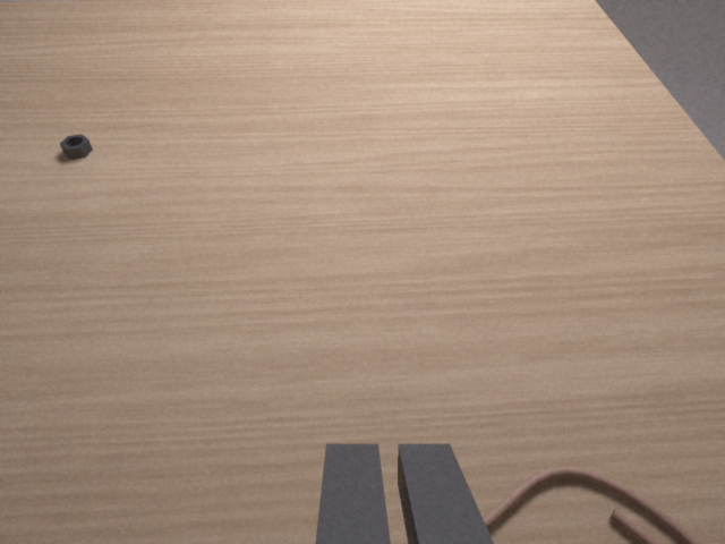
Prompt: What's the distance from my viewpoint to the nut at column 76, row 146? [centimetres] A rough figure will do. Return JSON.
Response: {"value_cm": 44}

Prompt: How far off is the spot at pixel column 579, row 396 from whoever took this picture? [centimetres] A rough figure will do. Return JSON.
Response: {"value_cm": 31}

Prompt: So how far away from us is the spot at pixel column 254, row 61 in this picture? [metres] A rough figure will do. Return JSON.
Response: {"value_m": 0.56}

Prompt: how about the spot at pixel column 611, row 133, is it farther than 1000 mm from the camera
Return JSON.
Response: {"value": false}

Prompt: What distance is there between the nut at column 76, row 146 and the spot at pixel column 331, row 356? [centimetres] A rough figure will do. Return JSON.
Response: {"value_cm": 28}

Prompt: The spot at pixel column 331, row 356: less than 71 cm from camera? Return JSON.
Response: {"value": true}

